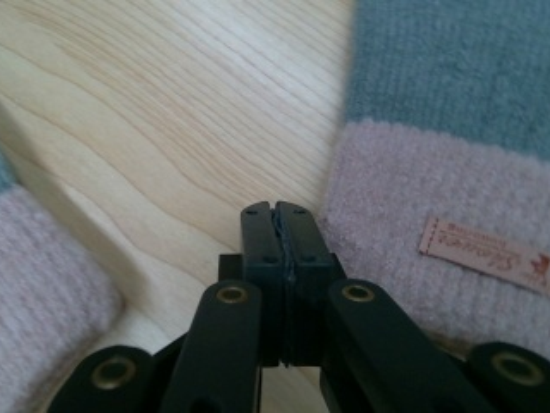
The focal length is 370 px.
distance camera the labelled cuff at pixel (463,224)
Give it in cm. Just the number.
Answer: 9.4
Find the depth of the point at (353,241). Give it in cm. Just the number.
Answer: 9.3
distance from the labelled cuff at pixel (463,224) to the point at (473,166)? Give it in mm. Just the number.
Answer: 15
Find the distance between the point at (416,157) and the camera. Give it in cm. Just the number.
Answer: 9.8
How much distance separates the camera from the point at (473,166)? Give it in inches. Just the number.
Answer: 3.8
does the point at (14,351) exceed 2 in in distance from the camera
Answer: yes
